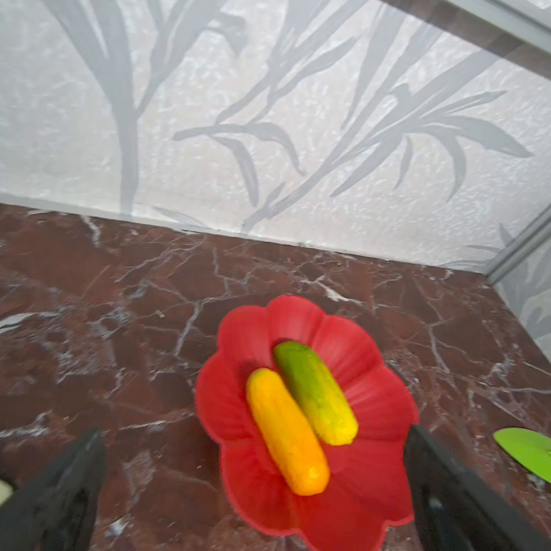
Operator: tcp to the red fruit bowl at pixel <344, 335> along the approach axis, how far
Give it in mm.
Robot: About 284 mm.
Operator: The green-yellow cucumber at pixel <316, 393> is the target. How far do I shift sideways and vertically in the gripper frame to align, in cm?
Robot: The in-plane displacement from the gripper axis to the green-yellow cucumber at pixel <316, 393> amounts to 7.2 cm to the right and 19.7 cm down.
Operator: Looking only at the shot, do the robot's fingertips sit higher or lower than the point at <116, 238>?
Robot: The robot's fingertips are lower in the shot.
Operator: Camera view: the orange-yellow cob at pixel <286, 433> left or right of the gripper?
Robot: Right, as far as I can tell.
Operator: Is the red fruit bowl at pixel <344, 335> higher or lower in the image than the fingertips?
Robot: In the image, the red fruit bowl at pixel <344, 335> appears higher than the fingertips.
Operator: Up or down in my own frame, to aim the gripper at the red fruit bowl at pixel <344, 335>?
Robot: For pointing at the red fruit bowl at pixel <344, 335>, the required vertical shift in gripper coordinates is down.
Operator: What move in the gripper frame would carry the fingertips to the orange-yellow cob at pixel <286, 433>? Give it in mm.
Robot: In the end effector's own frame, reaching the orange-yellow cob at pixel <286, 433> takes a move of 35 mm to the right, 204 mm down and 157 mm forward.
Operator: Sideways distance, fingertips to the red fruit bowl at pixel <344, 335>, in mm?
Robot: Close to 125 mm to the right.
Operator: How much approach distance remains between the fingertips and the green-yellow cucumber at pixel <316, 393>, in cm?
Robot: It's 19.8 cm.
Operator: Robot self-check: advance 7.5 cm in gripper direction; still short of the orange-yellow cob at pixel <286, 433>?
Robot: yes
